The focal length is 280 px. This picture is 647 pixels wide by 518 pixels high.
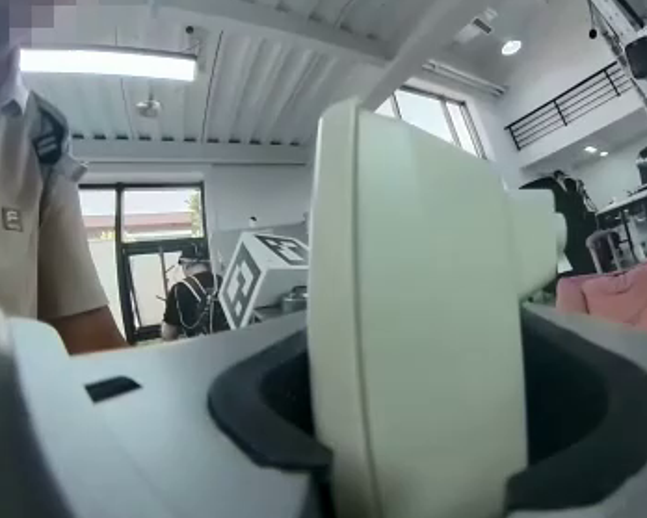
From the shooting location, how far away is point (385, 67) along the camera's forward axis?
71.29 inches

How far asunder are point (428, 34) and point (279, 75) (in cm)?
129.7

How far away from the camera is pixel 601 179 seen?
3855 mm

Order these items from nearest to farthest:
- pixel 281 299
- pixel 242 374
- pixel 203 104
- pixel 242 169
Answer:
1. pixel 242 374
2. pixel 281 299
3. pixel 203 104
4. pixel 242 169

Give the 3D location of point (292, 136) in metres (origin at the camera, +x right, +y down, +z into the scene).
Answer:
(-0.426, -1.396, 3.208)

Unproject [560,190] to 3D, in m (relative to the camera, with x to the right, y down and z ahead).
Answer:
(1.498, -0.352, 1.336)

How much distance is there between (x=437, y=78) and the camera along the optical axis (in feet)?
15.604

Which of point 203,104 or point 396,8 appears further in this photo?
point 203,104

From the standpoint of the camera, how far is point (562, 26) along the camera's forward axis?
308.5 centimetres

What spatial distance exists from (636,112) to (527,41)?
3.203 meters

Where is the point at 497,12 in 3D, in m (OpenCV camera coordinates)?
(2.895, -4.442, 3.048)

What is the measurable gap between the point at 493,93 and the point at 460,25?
5953 mm

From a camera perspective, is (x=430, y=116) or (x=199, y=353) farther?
(x=430, y=116)

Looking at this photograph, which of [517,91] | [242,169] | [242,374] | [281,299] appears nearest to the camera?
[242,374]

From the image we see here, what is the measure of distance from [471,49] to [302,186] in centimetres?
473.7

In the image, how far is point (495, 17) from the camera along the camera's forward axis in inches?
125.89

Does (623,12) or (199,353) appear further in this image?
(623,12)

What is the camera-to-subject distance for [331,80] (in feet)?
7.357

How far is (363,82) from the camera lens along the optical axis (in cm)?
208.2

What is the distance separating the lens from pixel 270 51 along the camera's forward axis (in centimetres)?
181.0

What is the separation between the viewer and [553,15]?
310.2 centimetres

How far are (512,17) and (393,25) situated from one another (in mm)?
4392

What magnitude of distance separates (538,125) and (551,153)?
82.4 cm
